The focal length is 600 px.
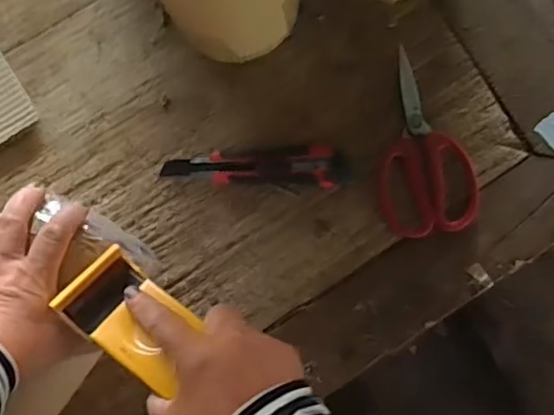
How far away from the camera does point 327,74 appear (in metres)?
0.615

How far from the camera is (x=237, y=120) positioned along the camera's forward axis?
2.014 ft

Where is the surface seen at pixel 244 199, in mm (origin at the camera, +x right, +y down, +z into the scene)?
(-32, -8, 603)

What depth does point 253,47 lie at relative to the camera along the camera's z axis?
55.9 centimetres

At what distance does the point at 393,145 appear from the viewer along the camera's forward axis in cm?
60.2

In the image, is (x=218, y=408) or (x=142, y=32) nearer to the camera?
(x=218, y=408)

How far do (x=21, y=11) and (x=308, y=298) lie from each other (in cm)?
41.0

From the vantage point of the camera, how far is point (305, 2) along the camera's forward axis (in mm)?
620

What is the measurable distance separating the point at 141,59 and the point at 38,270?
10.07 inches

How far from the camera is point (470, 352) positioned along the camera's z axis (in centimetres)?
125.6

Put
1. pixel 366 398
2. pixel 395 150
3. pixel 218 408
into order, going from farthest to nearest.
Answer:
pixel 366 398 > pixel 395 150 > pixel 218 408

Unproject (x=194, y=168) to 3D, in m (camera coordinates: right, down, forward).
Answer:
(-0.082, -0.038, 0.605)

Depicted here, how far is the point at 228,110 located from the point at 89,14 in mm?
170

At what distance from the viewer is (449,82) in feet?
2.012

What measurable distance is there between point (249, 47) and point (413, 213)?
0.228m

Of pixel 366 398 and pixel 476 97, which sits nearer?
pixel 476 97

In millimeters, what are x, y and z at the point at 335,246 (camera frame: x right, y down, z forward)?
(60, 40, 603)

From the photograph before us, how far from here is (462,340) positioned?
1265 millimetres

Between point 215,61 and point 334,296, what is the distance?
0.268m

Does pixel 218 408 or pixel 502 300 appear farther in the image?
pixel 502 300

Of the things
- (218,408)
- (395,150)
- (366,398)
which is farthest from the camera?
(366,398)

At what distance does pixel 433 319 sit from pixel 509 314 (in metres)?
0.695

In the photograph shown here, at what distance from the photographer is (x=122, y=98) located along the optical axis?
1.999 feet
